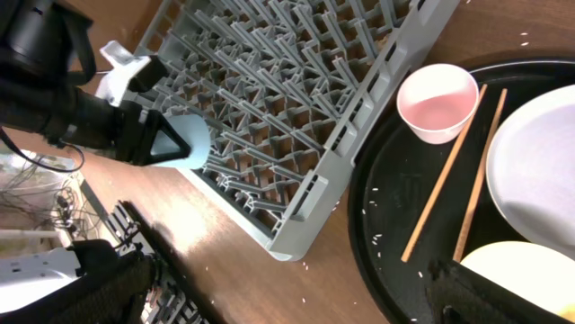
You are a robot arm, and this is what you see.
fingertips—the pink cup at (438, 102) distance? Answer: 30.7 cm
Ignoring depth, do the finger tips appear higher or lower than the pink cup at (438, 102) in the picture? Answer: lower
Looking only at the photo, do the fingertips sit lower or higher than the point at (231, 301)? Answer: higher
